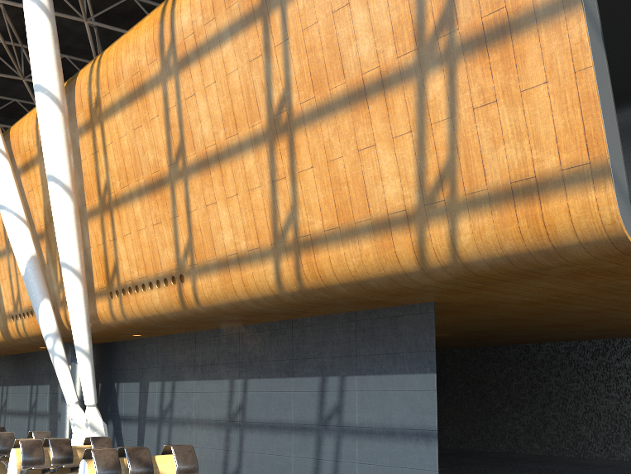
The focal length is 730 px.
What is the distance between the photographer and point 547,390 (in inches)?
814

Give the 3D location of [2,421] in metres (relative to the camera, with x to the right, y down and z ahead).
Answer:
(-10.55, 6.19, 23.68)

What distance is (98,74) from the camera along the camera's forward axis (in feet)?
45.4

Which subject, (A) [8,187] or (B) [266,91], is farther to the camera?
(A) [8,187]

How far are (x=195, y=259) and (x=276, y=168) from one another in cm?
262

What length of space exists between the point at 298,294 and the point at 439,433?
14384 mm

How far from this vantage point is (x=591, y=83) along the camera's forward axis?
279 inches

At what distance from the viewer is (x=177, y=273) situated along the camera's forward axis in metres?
12.6

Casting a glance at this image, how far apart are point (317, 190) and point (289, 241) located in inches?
37.7

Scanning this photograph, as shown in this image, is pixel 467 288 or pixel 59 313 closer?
pixel 467 288

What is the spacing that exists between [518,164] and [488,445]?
16.1 m

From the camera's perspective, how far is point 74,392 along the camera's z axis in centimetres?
1573

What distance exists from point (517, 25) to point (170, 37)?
6.23 metres

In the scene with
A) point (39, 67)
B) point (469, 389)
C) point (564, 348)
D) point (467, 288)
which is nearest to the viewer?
point (467, 288)

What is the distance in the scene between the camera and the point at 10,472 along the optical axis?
1254 cm

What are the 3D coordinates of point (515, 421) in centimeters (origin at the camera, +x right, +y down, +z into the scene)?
(589, 542, 2126)

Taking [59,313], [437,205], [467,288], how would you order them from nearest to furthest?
1. [437,205]
2. [467,288]
3. [59,313]

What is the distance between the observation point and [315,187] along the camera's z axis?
9884 mm

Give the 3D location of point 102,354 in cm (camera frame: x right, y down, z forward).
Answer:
(-559, 306, 1869)

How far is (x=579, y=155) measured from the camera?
7.22 meters

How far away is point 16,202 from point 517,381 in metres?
14.6

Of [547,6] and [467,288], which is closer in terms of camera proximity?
[547,6]

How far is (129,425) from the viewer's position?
17.1 metres
